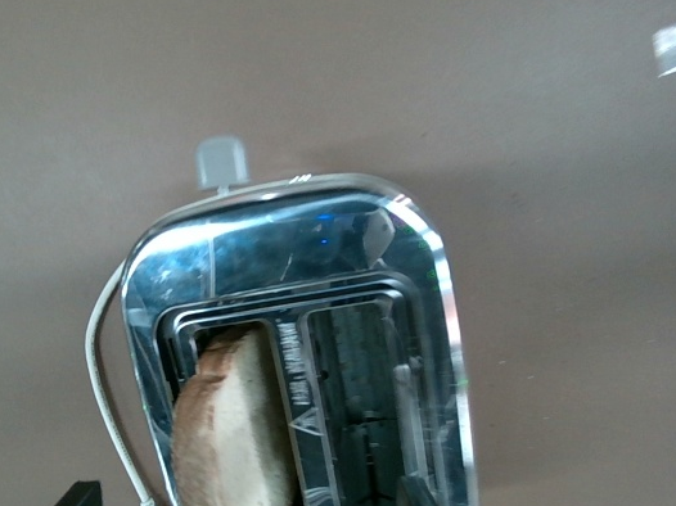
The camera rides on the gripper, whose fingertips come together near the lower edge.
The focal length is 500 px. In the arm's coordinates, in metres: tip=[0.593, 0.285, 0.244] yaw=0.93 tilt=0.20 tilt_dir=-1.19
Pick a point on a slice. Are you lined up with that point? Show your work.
Slice: pixel (233, 462)
Spot straight below the gripper: (279, 390)
Error right in the picture ≈ -0.015 m
Error up in the picture ≈ -0.016 m
Picture right, in the arm's axes = (cos(yaw), sin(yaw)) = (cos(0.93), sin(0.93)) = (0.598, 0.802)
Picture up, in the arm's axes = (-sin(yaw), cos(yaw)) = (-0.802, 0.598)
Move = error right * picture right + error up * picture up = -0.015 * (0.598, 0.802) + (-0.016) * (-0.802, 0.598) = (0.004, -0.022) m
New position = tip + move = (0.593, 0.285) + (0.004, -0.022) = (0.597, 0.263) m
Distance to move = sqrt(0.004^2 + (-0.022)^2) = 0.022 m
Lined up (within 0.02 m)? 0.022 >= 0.02, so no
